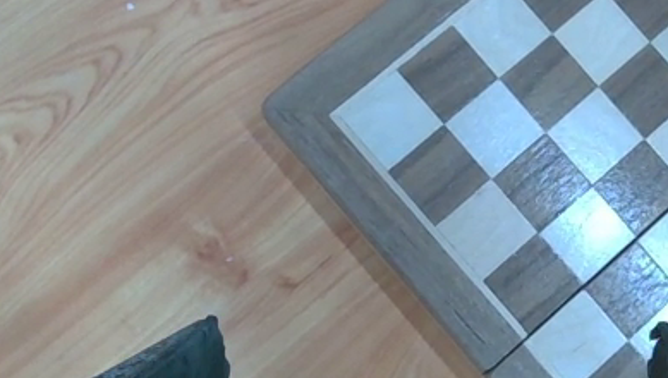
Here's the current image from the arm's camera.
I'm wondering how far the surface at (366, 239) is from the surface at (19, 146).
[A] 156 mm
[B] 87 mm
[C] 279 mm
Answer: A
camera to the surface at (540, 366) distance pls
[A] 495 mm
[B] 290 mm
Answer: B
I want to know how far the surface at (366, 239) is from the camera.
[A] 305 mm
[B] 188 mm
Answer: A
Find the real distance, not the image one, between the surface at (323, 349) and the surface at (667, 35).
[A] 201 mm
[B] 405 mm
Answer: A
